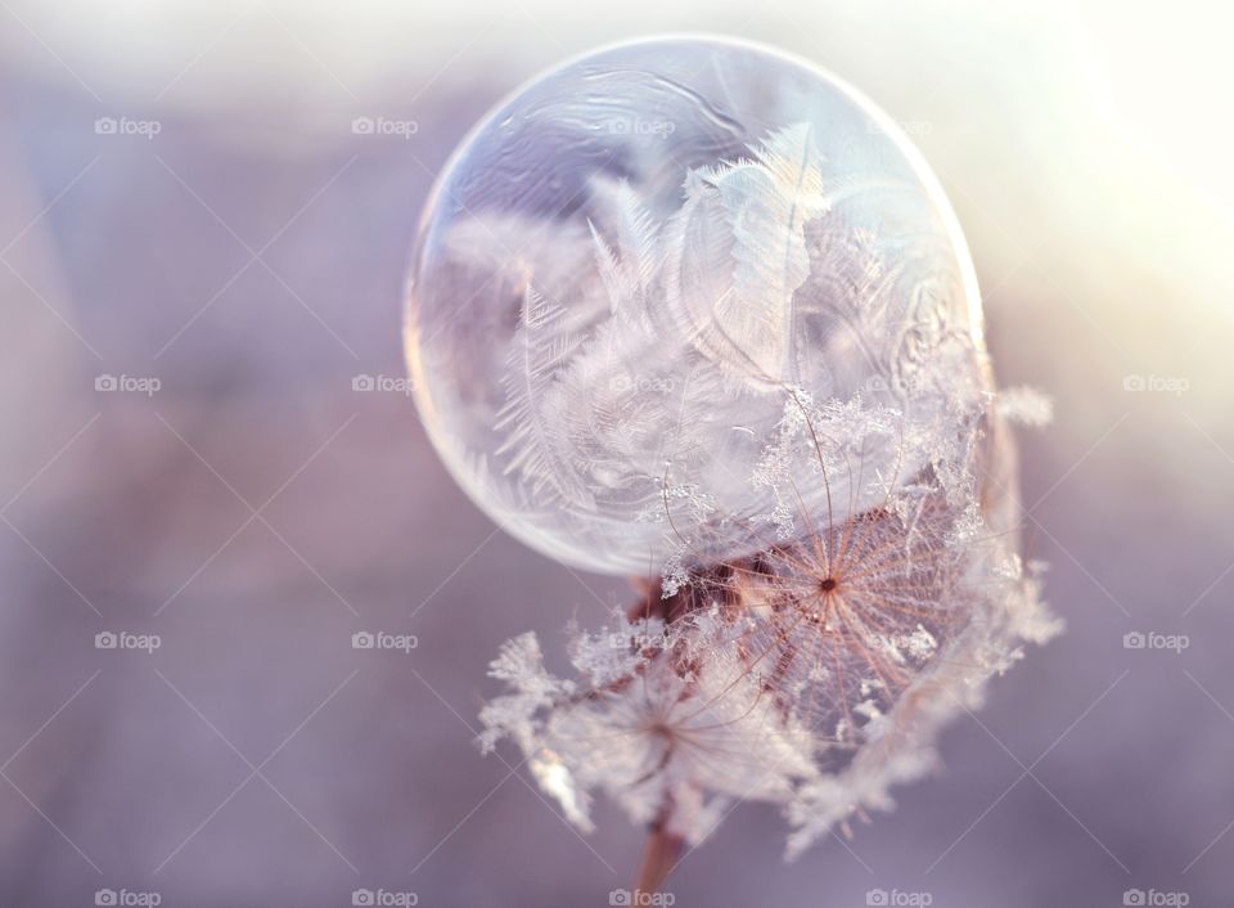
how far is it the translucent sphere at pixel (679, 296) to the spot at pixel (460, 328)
The segment joining the translucent sphere at pixel (679, 296) and the spot at pixel (460, 328) has a length of 1.5 centimetres.

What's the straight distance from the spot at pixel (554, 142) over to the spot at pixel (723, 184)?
Between the spot at pixel (554, 142) and the spot at pixel (723, 184), the distance is 1.1 centimetres.

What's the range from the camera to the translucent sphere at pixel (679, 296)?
The camera depth at the translucent sphere at pixel (679, 296) is 7.1 centimetres.

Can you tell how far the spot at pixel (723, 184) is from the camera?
The camera is separated from the spot at pixel (723, 184) by 7.1 centimetres.

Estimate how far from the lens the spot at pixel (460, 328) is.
From the lens, the spot at pixel (460, 328) is about 7.7 centimetres away.

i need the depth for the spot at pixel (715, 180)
The camera sees the spot at pixel (715, 180) at a depth of 7.1 centimetres.

